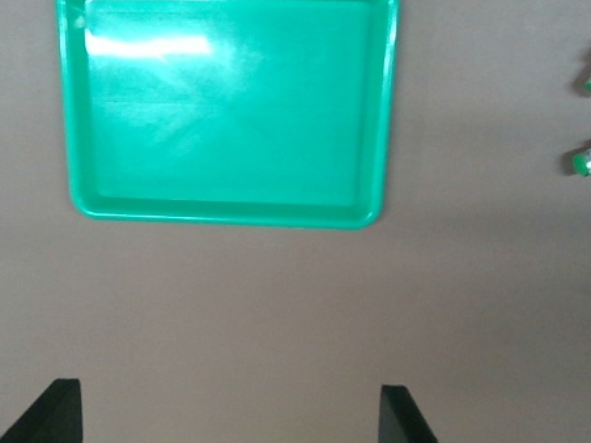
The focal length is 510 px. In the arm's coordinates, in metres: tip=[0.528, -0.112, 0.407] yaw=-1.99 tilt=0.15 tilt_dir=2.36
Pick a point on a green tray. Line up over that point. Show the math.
Green tray: at (228, 93)
Where the gripper would land: (272, 195)
Gap right in the picture ≈ -0.045 m
Gap up in the picture ≈ 0.111 m
Picture right, in the arm's axes = (cos(yaw), sin(yaw)) = (cos(-1.99), sin(-1.99)) = (-0.407, -0.913)
Picture up, in the arm's axes = (-sin(yaw), cos(yaw)) = (0.913, -0.407)
Move = gap right × picture right + gap up × picture up = -0.045 × (-0.407, -0.913) + 0.111 × (0.913, -0.407) = (0.120, -0.004) m
New position = tip + move = (0.528, -0.112) + (0.120, -0.004) = (0.648, -0.116) m
Length of the move = √(0.120² + (-0.004)²) = 0.120 m
Lined up to begin with (within 0.02 m)? 0.120 ≥ 0.02, so no
